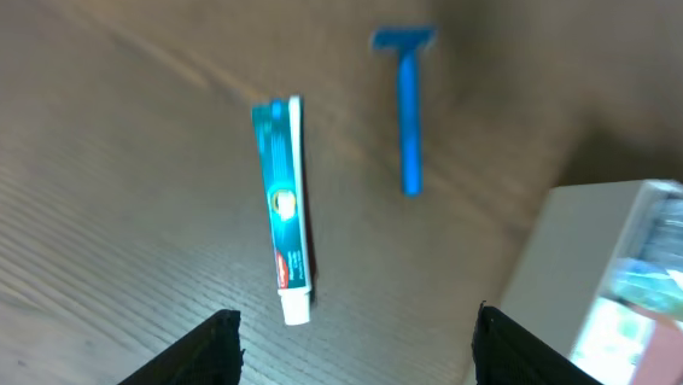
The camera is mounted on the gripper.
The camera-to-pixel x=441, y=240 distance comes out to 26.7 cm.
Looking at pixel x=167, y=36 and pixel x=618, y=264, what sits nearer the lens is pixel x=618, y=264.
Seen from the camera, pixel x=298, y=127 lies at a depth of 25.6 cm.
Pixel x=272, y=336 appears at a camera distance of 26.3 cm.
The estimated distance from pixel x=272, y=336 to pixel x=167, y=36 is 21.4 cm.
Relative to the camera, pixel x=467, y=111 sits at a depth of 26.9 cm.
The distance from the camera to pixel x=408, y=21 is 26.9 cm.
